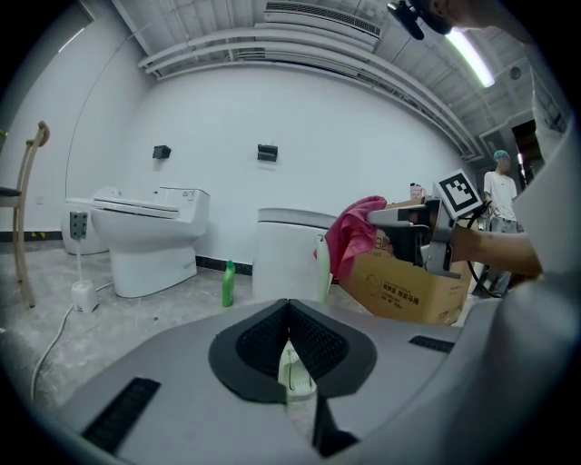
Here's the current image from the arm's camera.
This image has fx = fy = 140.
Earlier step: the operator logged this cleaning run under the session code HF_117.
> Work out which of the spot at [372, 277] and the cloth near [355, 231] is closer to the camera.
cloth near [355, 231]
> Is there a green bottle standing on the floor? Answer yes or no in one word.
Yes
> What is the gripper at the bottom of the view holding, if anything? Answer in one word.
Nothing
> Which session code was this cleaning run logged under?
The cleaning run was logged under session code HF_117.
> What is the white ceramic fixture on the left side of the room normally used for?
It is a toilet, used for going to the bathroom and flushing away waste.
